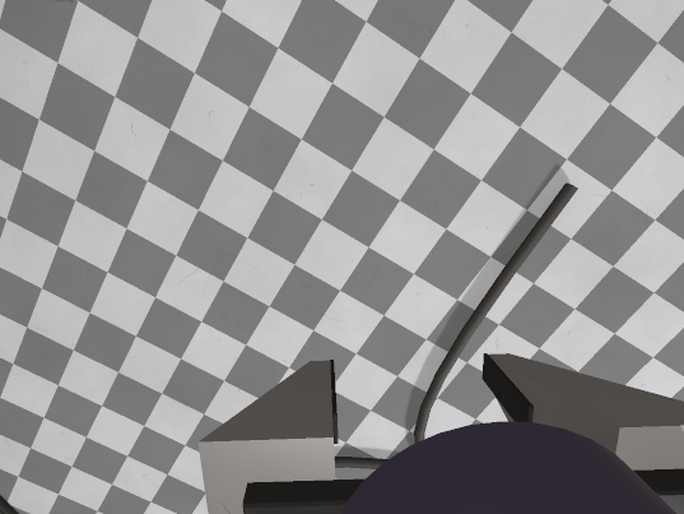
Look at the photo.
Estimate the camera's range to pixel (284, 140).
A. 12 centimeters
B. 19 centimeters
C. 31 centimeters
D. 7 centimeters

B

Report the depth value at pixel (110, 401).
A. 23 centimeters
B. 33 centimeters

A

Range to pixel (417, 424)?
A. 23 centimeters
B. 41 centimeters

A

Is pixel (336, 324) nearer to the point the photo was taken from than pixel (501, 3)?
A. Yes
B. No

B

